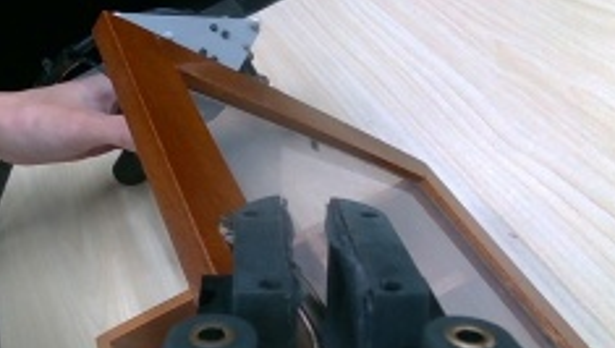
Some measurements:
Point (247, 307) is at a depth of 7.9 cm.
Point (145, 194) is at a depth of 42.9 cm.
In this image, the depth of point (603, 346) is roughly 29.7 cm.
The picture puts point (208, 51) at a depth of 32.5 cm.
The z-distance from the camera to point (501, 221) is 35.5 cm.
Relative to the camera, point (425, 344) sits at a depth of 7.2 cm.
